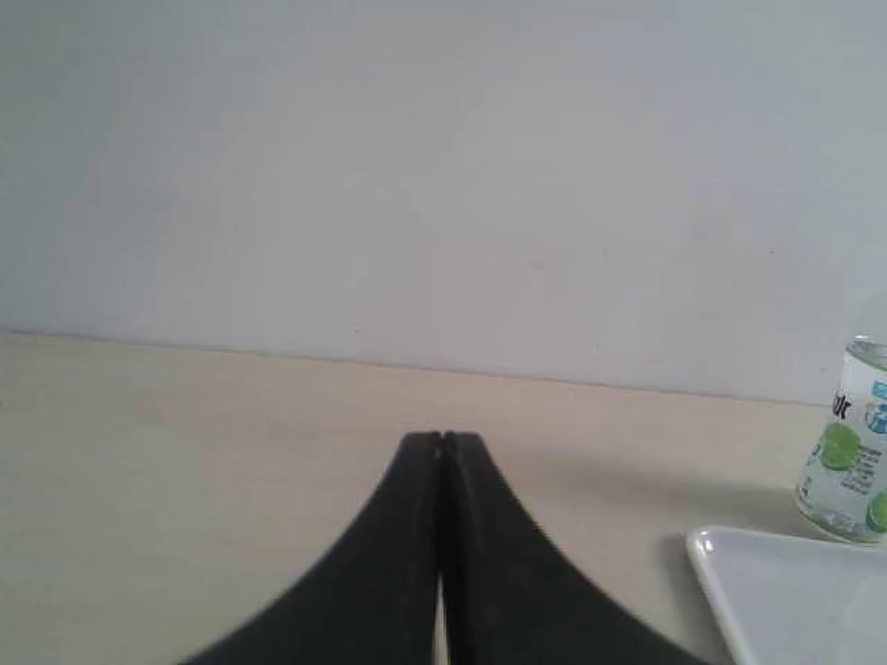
### Figure out the length of the lime located at (839, 439). Report lengths in millimeters.
around 35mm

### Say the depth of the lime located at (839, 439). Report lengths in millimeters.
around 518mm

### Could you estimate how far the white tray is from the camera (millimeters)?
around 449mm

### Estimate the camera's range to the bottle. Report lengths in millimeters.
around 516mm

